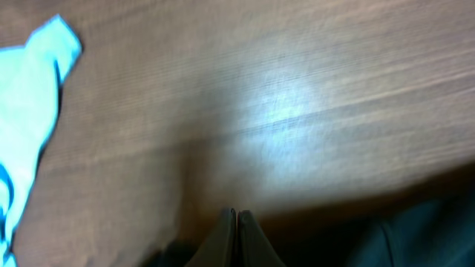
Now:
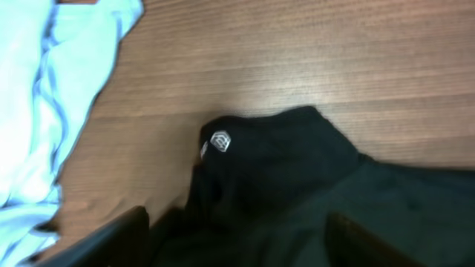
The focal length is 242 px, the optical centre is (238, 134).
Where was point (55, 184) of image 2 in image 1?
[9, 253]
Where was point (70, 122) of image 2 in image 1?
[16, 181]
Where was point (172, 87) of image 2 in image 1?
[127, 125]
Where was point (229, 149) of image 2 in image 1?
moved
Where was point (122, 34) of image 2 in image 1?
[61, 76]
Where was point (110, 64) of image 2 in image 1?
[52, 112]
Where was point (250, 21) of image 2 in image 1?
[200, 41]
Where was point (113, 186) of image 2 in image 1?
[78, 245]
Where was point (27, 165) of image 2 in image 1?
out of view
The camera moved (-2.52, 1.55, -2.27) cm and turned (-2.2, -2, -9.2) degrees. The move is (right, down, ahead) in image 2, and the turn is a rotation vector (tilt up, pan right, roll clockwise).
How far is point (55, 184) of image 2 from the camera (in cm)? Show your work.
In image 1: (9, 253)
Lens distortion: small
Without the rotation = (9, 253) rotated by (2.2, 2, 9.2) degrees = (13, 203)
Shift in x = 13 - 55 = -42 px
Pixels from centre = 13 - 238 = -225 px
Depth = (focal length · move right - pixels from centre · move ahead) / shift = (242 · (-2.52) - (-225) · (-2.27)) / (-42) = (-609.84 - 510.75) / (-42) = -1120.59 / (-42) = 26.7 cm
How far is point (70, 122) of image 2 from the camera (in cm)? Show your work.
In image 1: (16, 181)
Lens distortion: small
Without the rotation = (16, 181) rotated by (2.2, 2, 9.2) degrees = (28, 136)
Shift in x = 28 - 70 = -42 px
Pixels from centre = 28 - 238 = -210 px
Depth = (focal length · move right - pixels from centre · move ahead) / shift = (242 · (-2.52) - (-210) · (-2.27)) / (-42) = (-609.84 - 476.7) / (-42) = -1086.54 / (-42) = 25.9 cm
